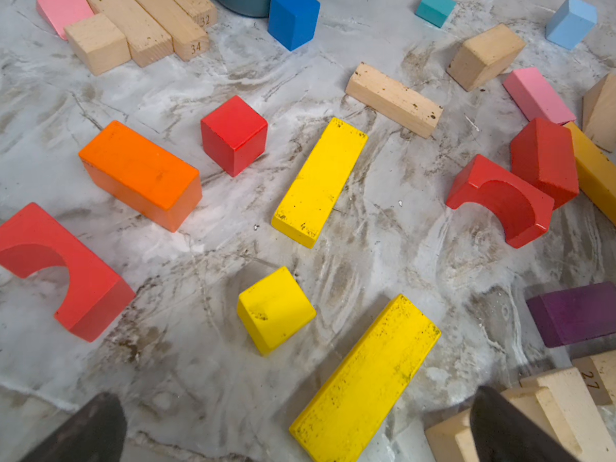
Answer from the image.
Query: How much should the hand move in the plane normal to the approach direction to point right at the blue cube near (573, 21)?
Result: right 27.4cm, up 8.8cm
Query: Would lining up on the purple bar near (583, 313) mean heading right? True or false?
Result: true
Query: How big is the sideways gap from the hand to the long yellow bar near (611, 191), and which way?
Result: right 23.4cm
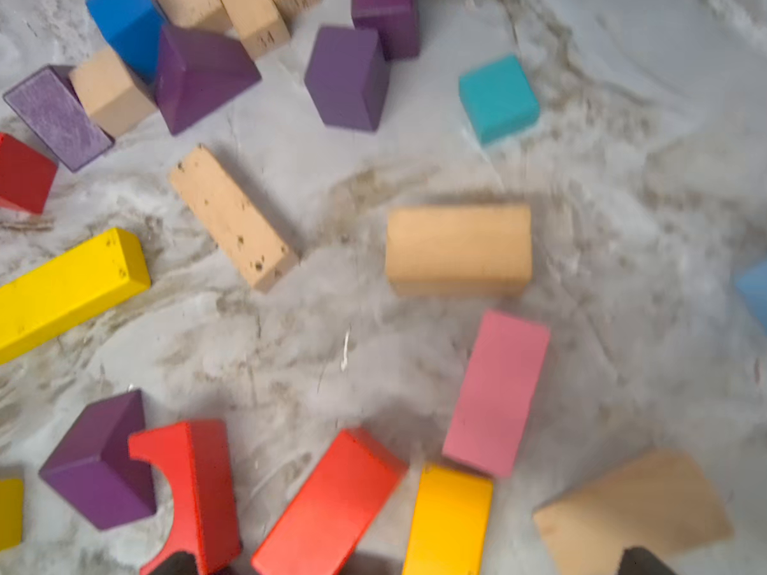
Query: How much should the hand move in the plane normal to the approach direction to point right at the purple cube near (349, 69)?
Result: left 3.0cm, up 9.9cm
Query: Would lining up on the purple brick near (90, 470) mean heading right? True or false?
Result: false
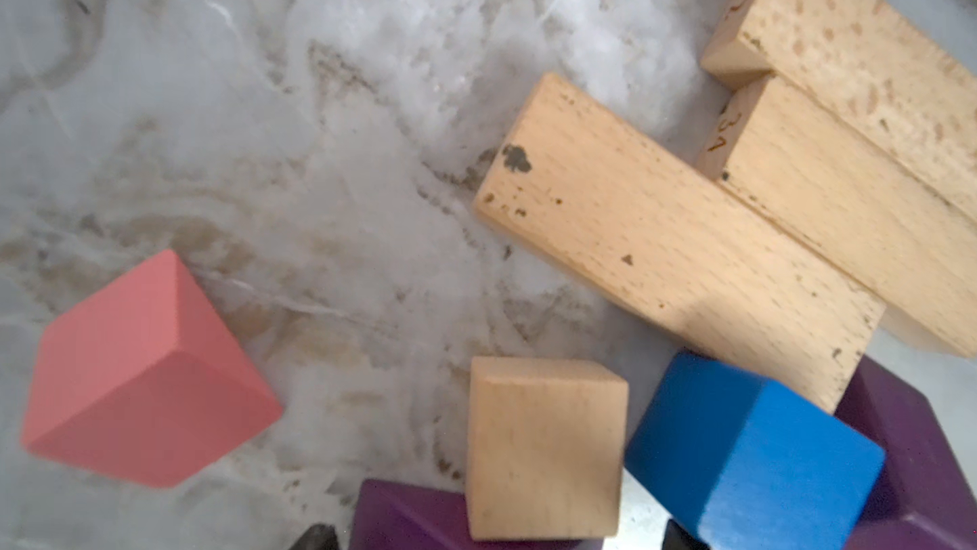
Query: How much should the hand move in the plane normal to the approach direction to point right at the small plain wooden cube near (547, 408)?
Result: right 0.8cm, up 3.1cm
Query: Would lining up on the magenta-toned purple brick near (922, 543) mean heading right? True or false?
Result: true
